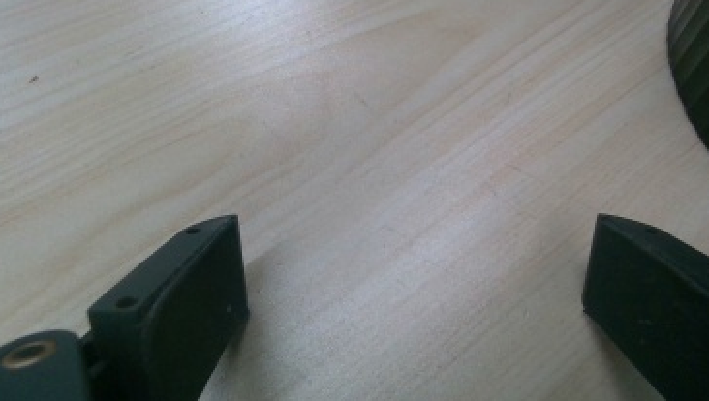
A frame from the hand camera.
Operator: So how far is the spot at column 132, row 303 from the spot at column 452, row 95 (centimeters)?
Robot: 11.0 centimeters
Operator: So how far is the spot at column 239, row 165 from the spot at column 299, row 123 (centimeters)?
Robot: 2.3 centimeters
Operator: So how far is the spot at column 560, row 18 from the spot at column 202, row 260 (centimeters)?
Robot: 15.1 centimeters
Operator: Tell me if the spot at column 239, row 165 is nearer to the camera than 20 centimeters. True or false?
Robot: True
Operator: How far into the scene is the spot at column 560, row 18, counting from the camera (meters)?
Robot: 0.152 meters
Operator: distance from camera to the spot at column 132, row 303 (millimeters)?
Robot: 61 millimeters
